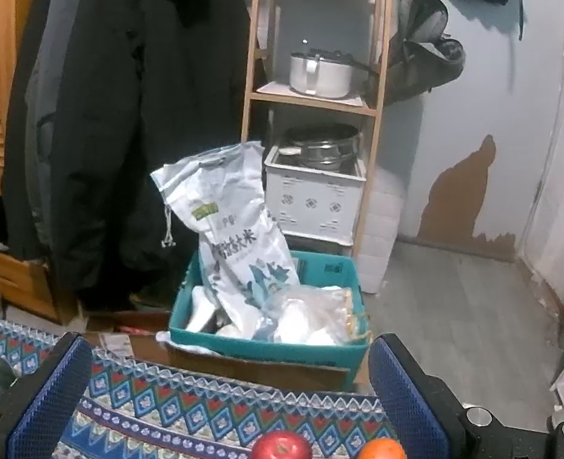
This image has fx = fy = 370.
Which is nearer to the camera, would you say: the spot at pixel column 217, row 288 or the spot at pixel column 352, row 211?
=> spot at pixel column 217, row 288
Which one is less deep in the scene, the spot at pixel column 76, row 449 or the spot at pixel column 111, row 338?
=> spot at pixel column 76, row 449
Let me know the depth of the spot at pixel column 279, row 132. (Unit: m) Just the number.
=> 1.028
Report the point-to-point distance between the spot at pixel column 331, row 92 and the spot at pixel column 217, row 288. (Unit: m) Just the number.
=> 0.486
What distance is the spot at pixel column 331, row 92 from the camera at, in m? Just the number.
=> 0.790
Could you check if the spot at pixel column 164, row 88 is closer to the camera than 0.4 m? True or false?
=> false
